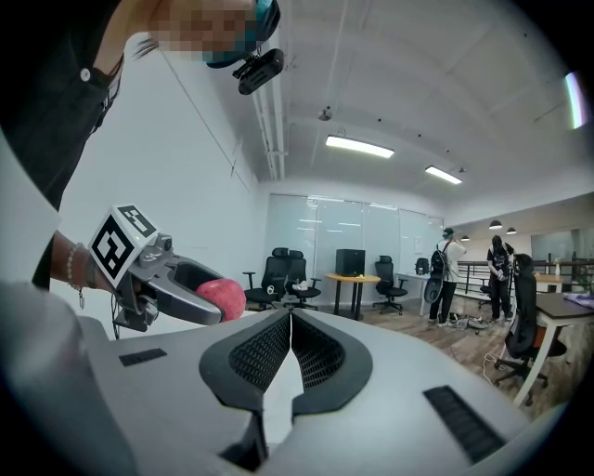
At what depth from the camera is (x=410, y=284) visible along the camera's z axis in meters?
2.834

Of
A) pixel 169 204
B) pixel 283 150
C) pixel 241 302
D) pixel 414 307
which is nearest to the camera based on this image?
pixel 241 302

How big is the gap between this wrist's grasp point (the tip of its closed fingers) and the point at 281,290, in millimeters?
1996

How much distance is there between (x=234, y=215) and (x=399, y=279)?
3.373m

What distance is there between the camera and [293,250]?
2.669m

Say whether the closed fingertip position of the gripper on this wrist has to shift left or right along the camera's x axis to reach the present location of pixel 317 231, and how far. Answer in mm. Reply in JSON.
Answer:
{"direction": "right", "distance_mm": 474}

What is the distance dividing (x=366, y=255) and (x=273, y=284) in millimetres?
2076

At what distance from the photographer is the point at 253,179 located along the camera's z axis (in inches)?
102.62

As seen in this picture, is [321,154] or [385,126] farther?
[321,154]

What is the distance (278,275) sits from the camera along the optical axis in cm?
223.3

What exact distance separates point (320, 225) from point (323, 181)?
1.010m

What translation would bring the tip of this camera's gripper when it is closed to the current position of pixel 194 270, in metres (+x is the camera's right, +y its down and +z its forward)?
(-0.156, -0.001, 0.089)

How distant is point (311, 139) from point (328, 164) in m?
0.687

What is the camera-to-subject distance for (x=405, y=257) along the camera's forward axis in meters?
2.907

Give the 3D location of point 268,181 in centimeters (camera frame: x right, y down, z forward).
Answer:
(-59.7, -125.0, 295.9)

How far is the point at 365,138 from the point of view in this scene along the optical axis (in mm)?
2330

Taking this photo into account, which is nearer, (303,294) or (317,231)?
(303,294)

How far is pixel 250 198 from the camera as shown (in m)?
2.508

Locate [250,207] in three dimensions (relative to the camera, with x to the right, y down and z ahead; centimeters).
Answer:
(-85.6, -57.1, 253.9)

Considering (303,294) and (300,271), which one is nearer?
(303,294)

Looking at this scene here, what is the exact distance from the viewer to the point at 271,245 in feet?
9.416

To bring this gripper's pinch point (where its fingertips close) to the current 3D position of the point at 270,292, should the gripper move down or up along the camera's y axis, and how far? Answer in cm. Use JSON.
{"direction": "down", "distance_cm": 77.3}

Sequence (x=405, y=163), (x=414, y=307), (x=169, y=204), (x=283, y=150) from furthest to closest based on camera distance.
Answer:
(x=405, y=163)
(x=414, y=307)
(x=283, y=150)
(x=169, y=204)

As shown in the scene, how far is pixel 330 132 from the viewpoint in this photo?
2354 mm

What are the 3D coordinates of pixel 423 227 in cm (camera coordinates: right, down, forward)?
(344.9, -29.1, 300.4)

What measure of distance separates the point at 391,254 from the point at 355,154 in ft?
8.185

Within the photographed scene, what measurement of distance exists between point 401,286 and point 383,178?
2620 millimetres
